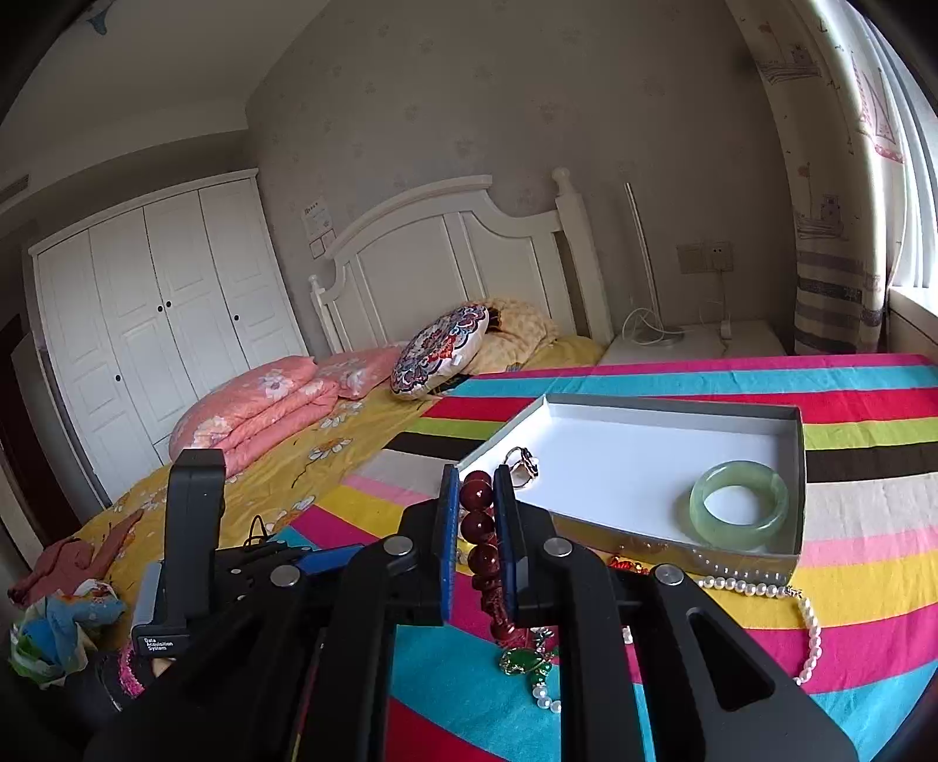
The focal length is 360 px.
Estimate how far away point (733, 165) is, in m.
0.68
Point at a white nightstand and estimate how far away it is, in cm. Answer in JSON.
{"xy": [754, 340], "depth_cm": 72.5}
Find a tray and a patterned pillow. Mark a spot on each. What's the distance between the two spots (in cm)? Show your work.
Tray: pixel (620, 461), depth ~ 30.7 cm
Patterned pillow: pixel (444, 347), depth ~ 98.1 cm
Gap across the image ~ 27.4 cm
Depth gap = 98.1 - 30.7 = 67.4 cm
Distance = sqrt(gap across the image**2 + depth gap**2) = sqrt(27.4**2 + 67.4**2) = 72.8 cm
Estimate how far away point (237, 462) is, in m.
1.01
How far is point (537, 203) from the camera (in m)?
1.09
